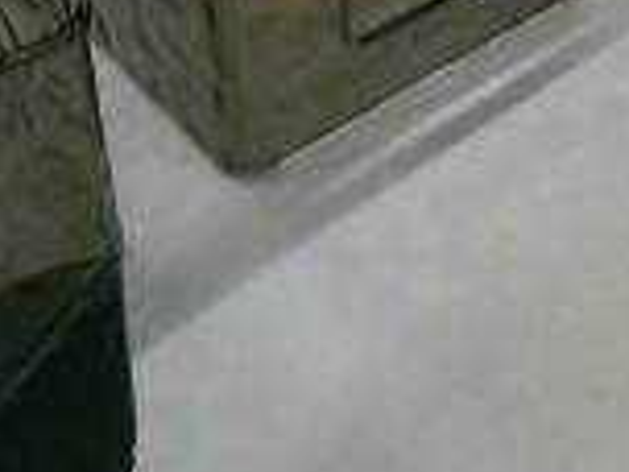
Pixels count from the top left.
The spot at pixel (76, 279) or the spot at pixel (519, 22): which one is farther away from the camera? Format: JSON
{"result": "spot at pixel (519, 22)"}
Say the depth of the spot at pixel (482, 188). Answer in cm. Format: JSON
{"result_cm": 25.1}
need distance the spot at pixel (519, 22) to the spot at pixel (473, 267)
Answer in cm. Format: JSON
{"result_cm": 10.0}
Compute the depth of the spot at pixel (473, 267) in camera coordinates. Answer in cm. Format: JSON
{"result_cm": 23.4}
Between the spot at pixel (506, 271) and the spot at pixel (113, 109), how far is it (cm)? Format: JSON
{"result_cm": 12.1}
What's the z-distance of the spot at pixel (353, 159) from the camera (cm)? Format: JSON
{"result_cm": 25.6}
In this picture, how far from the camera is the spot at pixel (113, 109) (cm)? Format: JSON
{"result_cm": 26.4}
